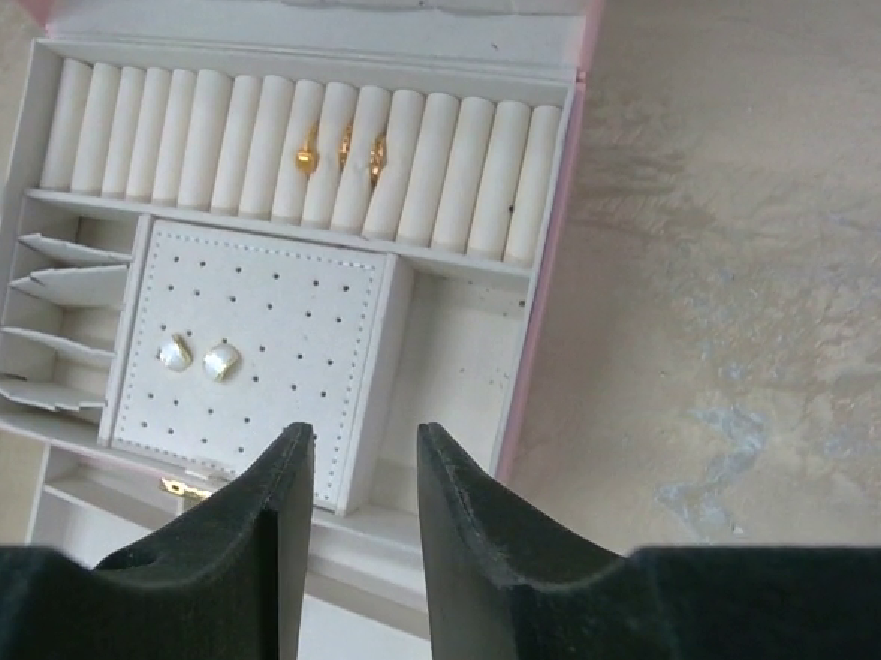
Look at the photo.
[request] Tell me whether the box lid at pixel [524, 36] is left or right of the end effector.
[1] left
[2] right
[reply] 2
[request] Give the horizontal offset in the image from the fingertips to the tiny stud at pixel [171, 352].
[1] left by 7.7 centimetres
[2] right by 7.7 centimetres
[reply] 1
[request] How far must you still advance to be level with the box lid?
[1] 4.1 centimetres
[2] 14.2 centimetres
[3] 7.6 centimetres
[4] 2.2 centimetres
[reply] 2
